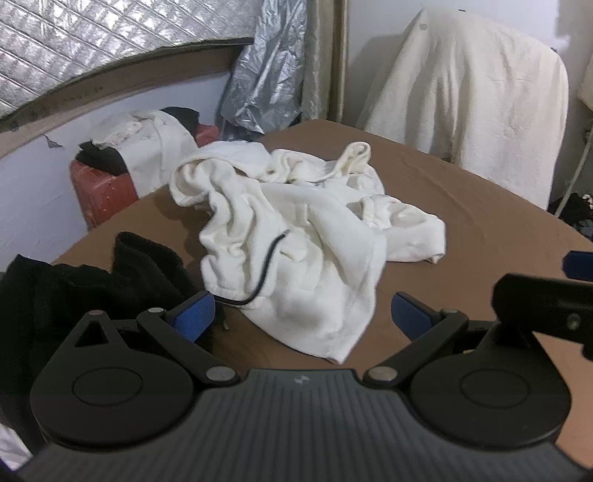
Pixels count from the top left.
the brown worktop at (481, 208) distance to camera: 51.0 cm
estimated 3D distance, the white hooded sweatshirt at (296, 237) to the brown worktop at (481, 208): 43.4 cm
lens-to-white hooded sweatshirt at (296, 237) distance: 35.7 cm
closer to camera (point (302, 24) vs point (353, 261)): point (353, 261)
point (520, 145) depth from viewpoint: 63.5 cm
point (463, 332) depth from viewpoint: 8.3 cm
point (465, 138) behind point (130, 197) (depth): 17.6 cm
